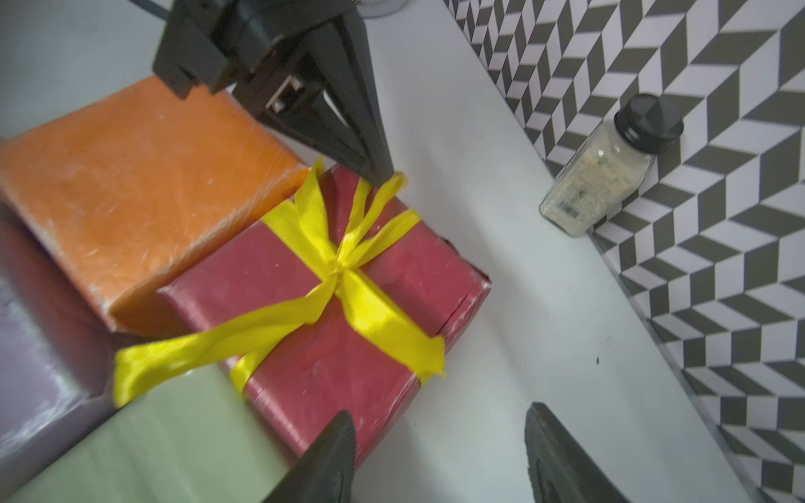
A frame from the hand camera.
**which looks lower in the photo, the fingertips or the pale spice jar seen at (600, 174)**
the fingertips

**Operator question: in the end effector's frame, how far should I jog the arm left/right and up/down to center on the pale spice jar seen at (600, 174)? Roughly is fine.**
right 161 millimetres / up 39 millimetres

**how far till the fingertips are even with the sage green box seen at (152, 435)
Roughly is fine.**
27 millimetres

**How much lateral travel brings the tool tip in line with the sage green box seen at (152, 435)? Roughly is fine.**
left 135 millimetres

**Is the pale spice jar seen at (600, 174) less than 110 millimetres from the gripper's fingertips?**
nope

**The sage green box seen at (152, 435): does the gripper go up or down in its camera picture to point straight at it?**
down

